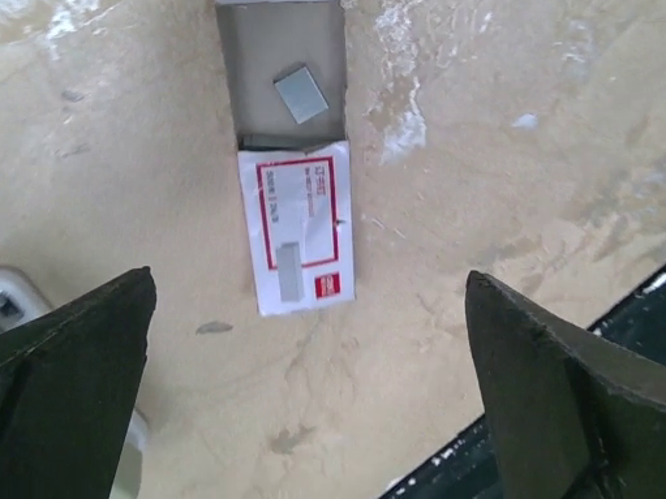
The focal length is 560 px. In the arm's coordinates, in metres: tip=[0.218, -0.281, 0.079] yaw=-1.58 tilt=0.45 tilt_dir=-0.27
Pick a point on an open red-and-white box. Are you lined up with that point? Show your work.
Open red-and-white box: at (300, 232)
Where the gripper would land: (295, 198)
Offset right in the picture ≈ 0.001 m
Offset up in the picture ≈ -0.014 m
Picture right, in the arm's axes = (cos(yaw), sin(yaw)) = (cos(-1.58), sin(-1.58)) = (-0.009, -1.000)
Picture up, in the arm's axes = (-sin(yaw), cos(yaw)) = (1.000, -0.009)
Move = offset right × picture right + offset up × picture up = 0.001 × (-0.009, -1.000) + (-0.014) × (1.000, -0.009) = (-0.014, -0.001) m
Goal = tip + move = (0.218, -0.281) + (-0.014, -0.001) = (0.204, -0.282) m
Distance to move = √((-0.014)² + (-0.001)²) = 0.014 m
Lined up (within 0.02 m)? 0.014 < 0.02, so yes
